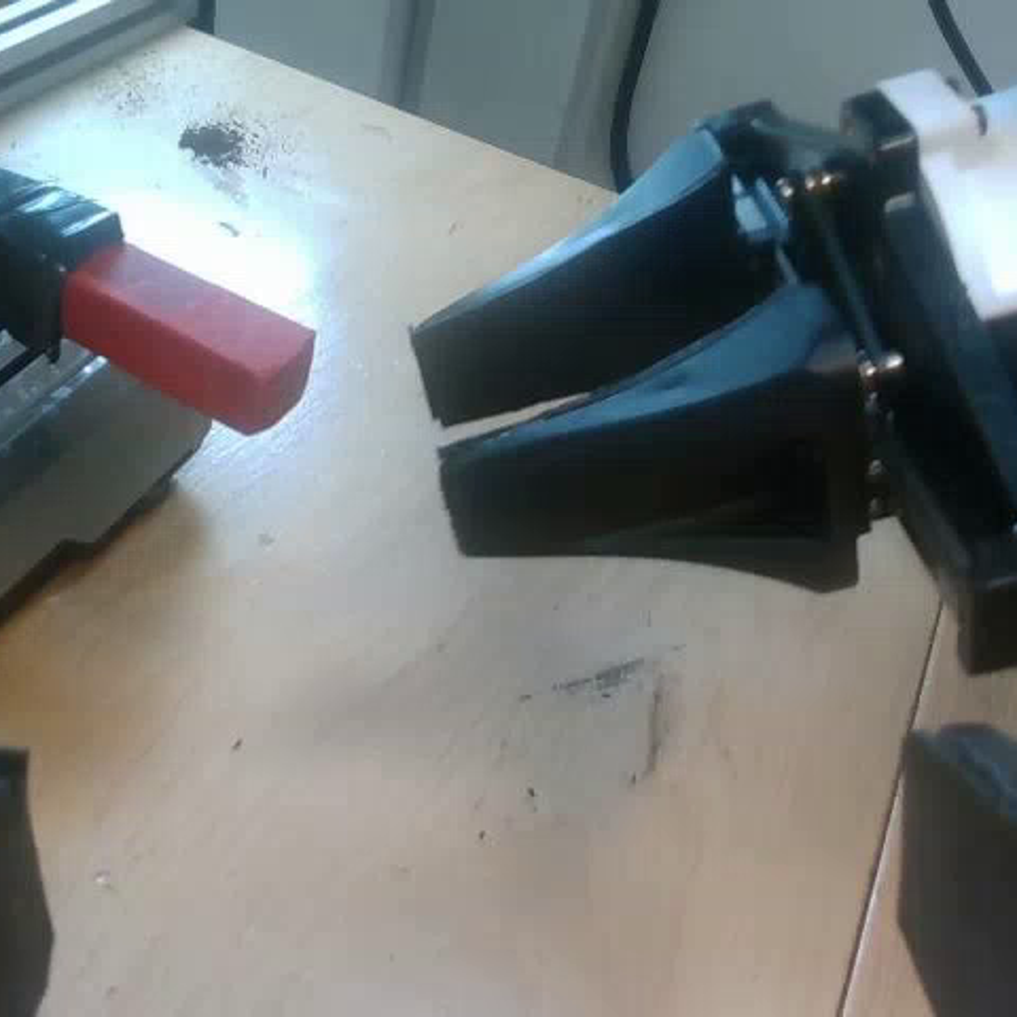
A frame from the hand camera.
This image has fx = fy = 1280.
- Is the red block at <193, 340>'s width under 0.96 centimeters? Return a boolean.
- False
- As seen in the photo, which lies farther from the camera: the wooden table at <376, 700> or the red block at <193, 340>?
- The wooden table
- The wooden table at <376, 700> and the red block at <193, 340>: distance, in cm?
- 16.6 centimeters
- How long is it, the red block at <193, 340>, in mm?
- 51 millimeters
